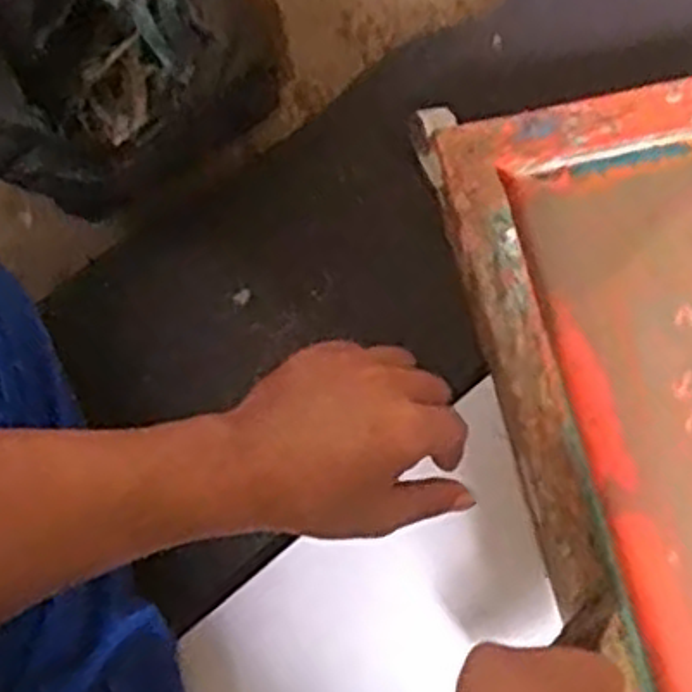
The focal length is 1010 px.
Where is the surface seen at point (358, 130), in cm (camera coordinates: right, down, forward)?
(0.8, -13.9, 64.3)

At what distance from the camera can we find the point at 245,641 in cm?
60.0

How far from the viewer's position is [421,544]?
61.1 cm

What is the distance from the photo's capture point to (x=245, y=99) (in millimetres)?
632

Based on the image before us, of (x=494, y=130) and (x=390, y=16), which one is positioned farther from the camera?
(x=390, y=16)

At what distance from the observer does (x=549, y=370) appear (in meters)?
0.60

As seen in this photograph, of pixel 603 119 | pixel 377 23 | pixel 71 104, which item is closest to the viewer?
pixel 71 104

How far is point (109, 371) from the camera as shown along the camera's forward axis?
610 mm

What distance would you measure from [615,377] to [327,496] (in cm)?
24.6

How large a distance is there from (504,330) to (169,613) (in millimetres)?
254

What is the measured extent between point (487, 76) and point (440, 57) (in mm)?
33

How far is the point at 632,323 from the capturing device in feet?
2.12

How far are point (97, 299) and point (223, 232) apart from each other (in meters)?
0.09

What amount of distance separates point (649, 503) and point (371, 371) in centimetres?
22.2

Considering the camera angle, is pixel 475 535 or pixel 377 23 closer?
pixel 475 535

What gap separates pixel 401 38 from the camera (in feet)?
2.24

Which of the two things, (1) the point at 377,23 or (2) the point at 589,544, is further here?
(1) the point at 377,23

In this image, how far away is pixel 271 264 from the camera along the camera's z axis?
0.64m

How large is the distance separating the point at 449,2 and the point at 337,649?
43.2cm

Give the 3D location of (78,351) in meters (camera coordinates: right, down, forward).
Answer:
(-0.160, 0.003, 0.605)

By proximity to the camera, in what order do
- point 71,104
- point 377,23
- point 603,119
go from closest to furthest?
1. point 71,104
2. point 603,119
3. point 377,23

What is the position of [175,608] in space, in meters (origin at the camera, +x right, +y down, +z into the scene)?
(-0.098, 0.150, 0.592)

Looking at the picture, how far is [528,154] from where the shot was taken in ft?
2.00
